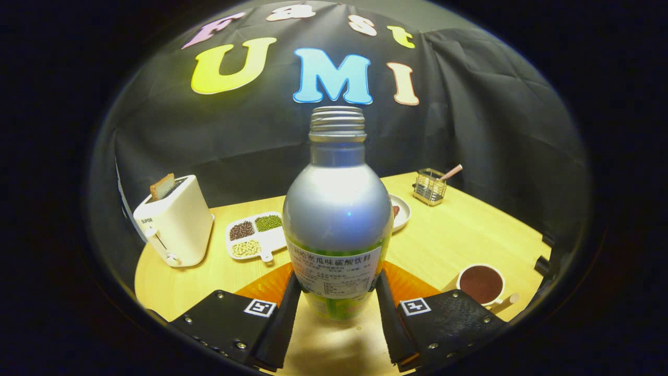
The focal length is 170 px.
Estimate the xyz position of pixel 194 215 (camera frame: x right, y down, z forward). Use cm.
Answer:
(-30.4, 5.0, 26.3)

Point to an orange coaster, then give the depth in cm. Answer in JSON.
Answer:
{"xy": [263, 286], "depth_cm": 9.3}

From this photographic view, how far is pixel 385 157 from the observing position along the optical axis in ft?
2.61

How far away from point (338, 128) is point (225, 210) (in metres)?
0.52

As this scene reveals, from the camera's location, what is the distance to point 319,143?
0.08 meters

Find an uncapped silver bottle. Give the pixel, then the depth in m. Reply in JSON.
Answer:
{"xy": [337, 209], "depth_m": 0.074}

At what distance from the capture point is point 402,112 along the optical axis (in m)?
0.73

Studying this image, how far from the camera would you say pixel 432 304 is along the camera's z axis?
0.201 feet

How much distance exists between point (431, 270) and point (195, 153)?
731mm

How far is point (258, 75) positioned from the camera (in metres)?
0.39

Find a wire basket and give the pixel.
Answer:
[430, 185]

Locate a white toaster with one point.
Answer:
[175, 222]

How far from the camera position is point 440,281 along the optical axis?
0.23 meters

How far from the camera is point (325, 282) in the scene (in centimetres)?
8.8

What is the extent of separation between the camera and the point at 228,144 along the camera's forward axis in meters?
0.45

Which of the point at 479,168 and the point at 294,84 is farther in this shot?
the point at 479,168

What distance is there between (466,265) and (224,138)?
2.494 feet

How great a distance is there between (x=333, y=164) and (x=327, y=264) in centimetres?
5.7

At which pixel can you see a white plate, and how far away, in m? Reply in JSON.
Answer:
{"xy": [402, 211], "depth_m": 0.428}

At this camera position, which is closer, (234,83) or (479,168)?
(234,83)

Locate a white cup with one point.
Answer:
(481, 284)

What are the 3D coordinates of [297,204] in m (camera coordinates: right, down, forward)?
(-0.020, 0.006, 0.079)
